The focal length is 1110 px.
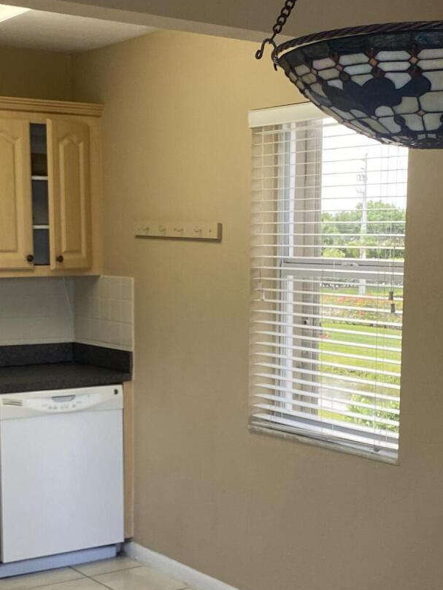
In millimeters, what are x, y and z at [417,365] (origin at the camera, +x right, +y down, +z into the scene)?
(652, 235, 3631)

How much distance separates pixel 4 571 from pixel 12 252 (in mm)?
1471

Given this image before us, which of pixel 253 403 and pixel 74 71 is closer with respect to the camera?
pixel 253 403

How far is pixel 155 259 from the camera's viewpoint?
5076 millimetres

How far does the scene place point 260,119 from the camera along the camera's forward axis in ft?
14.3

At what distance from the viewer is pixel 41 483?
499 cm

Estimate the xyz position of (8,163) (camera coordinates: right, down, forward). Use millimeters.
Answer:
(-971, -594, 5248)

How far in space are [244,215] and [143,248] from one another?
827mm

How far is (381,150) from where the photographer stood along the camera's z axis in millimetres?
3866

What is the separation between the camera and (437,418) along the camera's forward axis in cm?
355

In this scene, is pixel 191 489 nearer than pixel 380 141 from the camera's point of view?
No

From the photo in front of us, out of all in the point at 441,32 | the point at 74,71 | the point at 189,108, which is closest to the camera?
the point at 441,32

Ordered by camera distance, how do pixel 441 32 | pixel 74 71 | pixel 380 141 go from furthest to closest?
pixel 74 71
pixel 380 141
pixel 441 32

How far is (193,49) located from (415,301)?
172cm

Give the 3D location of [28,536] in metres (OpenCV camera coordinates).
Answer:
(-0.87, 1.09, 4.98)

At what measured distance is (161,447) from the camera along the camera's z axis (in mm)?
5049

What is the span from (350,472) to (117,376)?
1637 mm

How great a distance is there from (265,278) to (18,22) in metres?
1.57

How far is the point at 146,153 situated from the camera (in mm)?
5130

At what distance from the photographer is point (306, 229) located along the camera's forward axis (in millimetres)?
4229

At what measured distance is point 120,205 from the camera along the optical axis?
5.35 metres

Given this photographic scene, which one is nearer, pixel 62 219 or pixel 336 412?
pixel 336 412

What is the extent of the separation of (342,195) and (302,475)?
1054 mm
